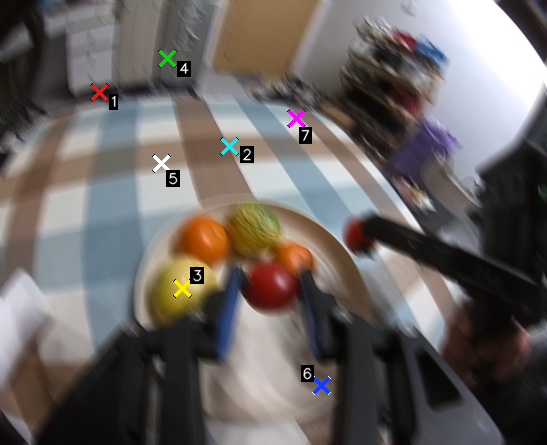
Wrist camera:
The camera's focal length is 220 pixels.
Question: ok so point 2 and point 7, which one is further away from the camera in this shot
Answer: point 7

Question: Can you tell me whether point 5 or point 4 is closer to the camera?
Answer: point 5

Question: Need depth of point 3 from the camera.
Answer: 144 mm

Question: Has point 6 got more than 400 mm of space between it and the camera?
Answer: nope

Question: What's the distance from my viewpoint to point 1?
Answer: 1123 mm

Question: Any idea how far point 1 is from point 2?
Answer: 1803 mm

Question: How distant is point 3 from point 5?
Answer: 220 mm

